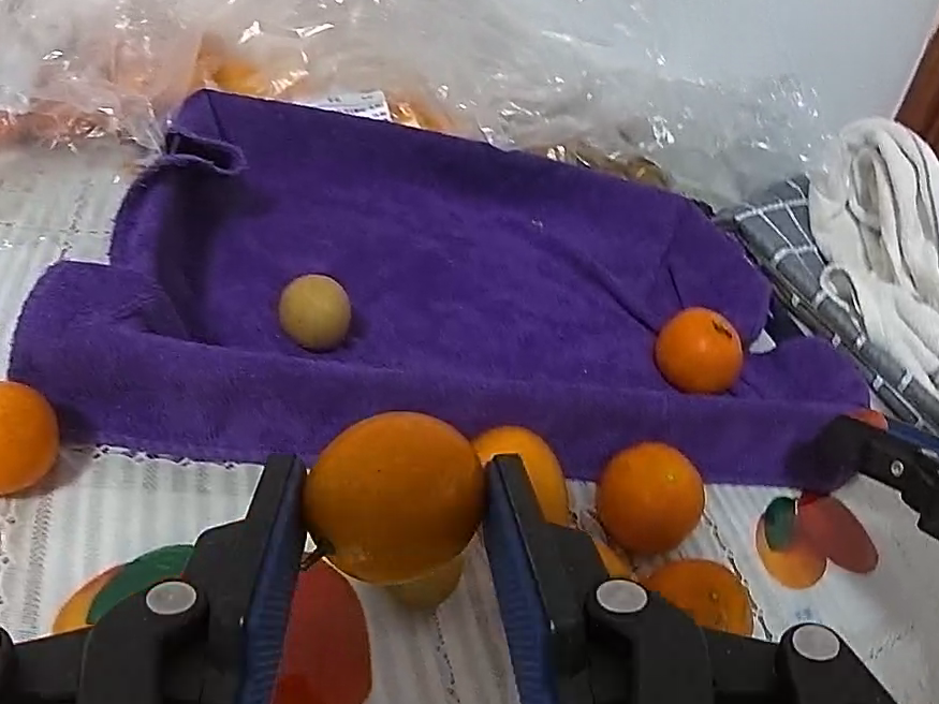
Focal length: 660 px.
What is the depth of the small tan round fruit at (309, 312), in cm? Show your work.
Physical span ≈ 2.7 cm
Edge pixels: (278, 312), (353, 312)
Apparent span = 353 - 278 = 75 px
Depth = focal length · physical span / apparent span = 660 · 2.7 / 75 = 23.8 cm
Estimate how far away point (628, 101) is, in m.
0.410
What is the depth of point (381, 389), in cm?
19.4
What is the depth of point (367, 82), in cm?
37.8
